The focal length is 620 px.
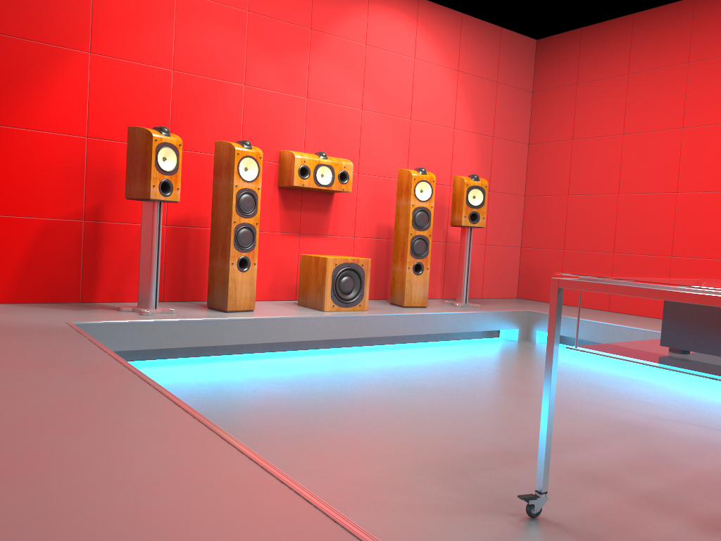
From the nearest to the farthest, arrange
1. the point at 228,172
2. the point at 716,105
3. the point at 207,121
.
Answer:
the point at 228,172, the point at 207,121, the point at 716,105

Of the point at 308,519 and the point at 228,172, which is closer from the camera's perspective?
the point at 308,519

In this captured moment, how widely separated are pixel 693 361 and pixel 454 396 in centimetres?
153

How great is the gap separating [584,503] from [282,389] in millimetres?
1554

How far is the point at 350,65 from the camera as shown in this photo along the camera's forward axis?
4802 mm

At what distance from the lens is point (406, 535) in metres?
1.60

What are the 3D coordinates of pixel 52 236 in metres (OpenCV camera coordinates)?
(-1.82, -0.20, 3.68)

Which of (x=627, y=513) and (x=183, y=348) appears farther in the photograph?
(x=183, y=348)

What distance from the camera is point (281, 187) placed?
4526 mm

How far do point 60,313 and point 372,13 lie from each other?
320 cm

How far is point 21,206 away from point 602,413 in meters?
3.31

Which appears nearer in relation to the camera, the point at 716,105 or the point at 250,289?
the point at 250,289

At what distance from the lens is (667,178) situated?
4.94 meters

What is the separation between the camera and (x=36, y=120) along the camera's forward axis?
141 inches

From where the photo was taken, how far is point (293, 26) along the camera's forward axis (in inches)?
177

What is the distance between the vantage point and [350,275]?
4.23m

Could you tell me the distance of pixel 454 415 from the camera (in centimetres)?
274

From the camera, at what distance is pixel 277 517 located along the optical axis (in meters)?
1.11

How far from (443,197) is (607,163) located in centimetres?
143

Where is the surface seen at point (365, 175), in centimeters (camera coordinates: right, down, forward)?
(4, -75, 496)

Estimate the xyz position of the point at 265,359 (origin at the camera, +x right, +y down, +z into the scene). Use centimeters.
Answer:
(-56, 53, 369)

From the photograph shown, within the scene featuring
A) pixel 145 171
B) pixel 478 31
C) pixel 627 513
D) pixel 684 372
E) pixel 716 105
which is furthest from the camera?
pixel 478 31

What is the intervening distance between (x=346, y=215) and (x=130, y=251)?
65.4 inches
